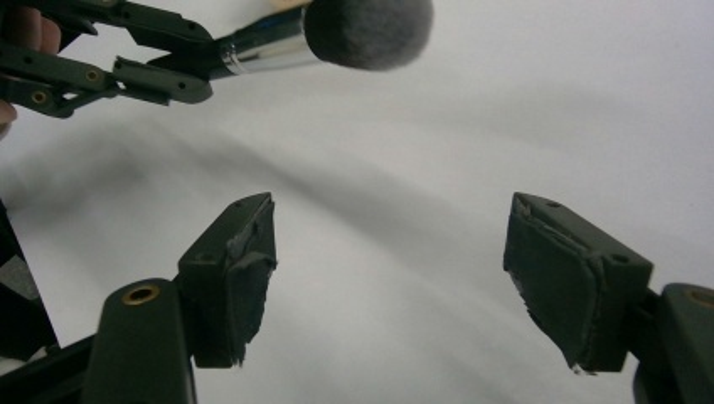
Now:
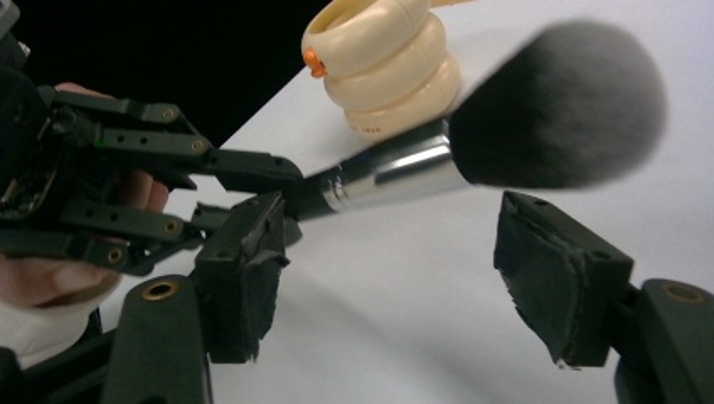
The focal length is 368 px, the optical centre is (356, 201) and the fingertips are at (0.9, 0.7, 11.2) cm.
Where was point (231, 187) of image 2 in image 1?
[144, 42]
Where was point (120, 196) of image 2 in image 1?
[12, 29]
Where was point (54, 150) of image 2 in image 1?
out of view
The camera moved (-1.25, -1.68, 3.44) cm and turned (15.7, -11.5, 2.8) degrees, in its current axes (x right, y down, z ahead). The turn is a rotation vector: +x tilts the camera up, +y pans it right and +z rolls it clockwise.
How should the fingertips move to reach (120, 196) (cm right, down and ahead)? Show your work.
In image 1: (12, 29)
Lens distortion: small
With the camera's turn undone = (12, 29) rotated by (-15.7, 11.5, -2.8) degrees = (143, 167)
Disparity in y = 167 - 196 = -29 px
Pixels from centre = 167 - 201 = -34 px
Depth = (focal length × move down - pixels from centre × move ahead) / disparity = (368 × (-1.68) - (-34) × 3.44) / (-29) = (-618.24 - (-116.96)) / (-29) = -501.28 / (-29) = 17.3 cm
Right of the camera = (x - centre x) × depth / focal length = (120 - 356) × 17.3 / 368 = -11.1 cm
Down from the camera = (y - centre y) × depth / focal length = (196 - 201) × 17.3 / 368 = -0.2 cm
From the fingertips = (right, down, depth) - fingertips = (-11.1, -0.2, 17.3) - (0.9, 0.7, 11.2) = (-12.0, -0.9, 6.1) cm
Between the fingers? no
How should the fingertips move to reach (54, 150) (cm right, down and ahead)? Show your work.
In image 1: out of view, so can't triangulate
Depth ≈ 14.7 cm
Right of the camera ≈ -12.2 cm
Down from the camera ≈ -2.1 cm
From the fingertips = (right, down, depth) - fingertips = (-12.2, -2.1, 14.7) - (0.9, 0.7, 11.2) = (-13.1, -2.8, 3.5) cm
Between the fingers? no
